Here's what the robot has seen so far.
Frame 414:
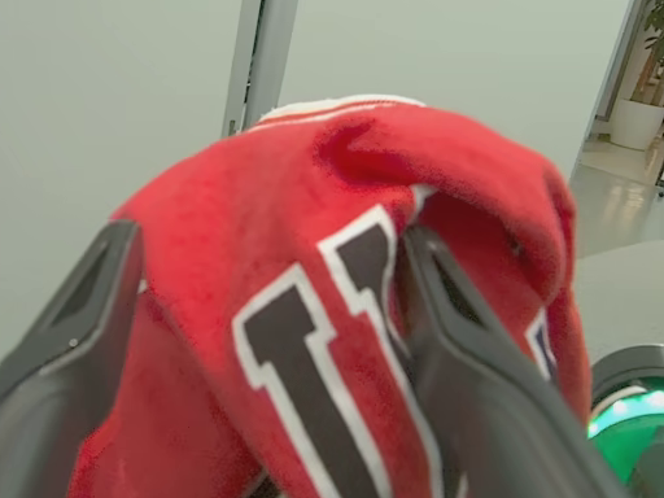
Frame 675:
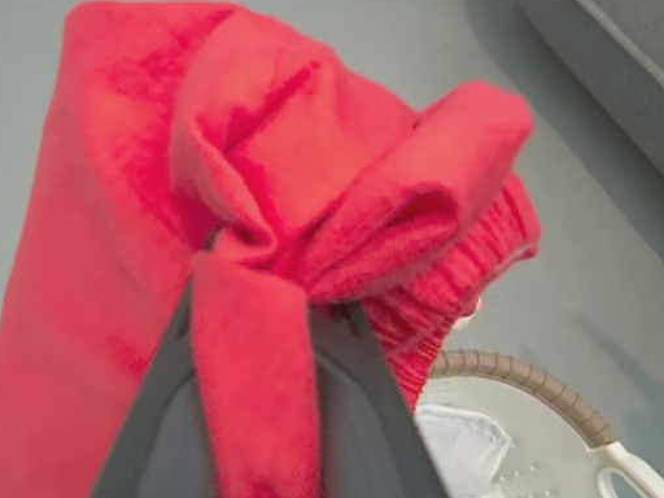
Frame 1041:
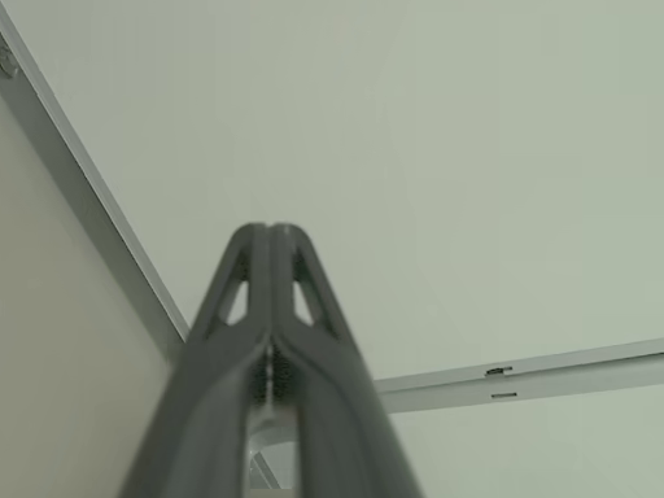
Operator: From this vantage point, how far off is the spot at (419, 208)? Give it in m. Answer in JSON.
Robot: {"estimate_m": 0.756}
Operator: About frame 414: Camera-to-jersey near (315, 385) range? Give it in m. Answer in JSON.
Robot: {"estimate_m": 0.091}
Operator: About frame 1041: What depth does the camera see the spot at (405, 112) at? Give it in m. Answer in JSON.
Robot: {"estimate_m": 0.682}
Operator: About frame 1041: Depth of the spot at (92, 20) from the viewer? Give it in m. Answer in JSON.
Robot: {"estimate_m": 0.628}
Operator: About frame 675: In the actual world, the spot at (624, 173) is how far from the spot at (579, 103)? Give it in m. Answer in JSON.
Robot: {"estimate_m": 0.075}
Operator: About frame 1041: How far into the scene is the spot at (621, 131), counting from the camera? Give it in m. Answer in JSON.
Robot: {"estimate_m": 0.683}
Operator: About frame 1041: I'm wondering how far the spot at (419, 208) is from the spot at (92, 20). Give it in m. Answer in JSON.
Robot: {"estimate_m": 0.420}
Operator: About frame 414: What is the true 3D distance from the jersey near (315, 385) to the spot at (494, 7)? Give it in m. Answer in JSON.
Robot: {"estimate_m": 1.044}
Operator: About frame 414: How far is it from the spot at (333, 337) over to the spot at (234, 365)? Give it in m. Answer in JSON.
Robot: {"estimate_m": 0.015}
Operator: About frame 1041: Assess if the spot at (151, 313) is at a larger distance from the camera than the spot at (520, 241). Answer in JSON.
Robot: {"estimate": true}
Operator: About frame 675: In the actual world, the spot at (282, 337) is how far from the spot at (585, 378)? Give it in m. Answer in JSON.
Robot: {"estimate_m": 0.440}
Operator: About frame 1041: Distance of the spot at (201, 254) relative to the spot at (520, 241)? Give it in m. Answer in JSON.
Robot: {"estimate_m": 0.390}
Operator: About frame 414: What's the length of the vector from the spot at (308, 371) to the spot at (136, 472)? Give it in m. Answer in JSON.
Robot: {"estimate_m": 0.038}
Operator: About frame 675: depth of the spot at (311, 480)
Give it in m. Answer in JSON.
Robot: {"estimate_m": 0.074}
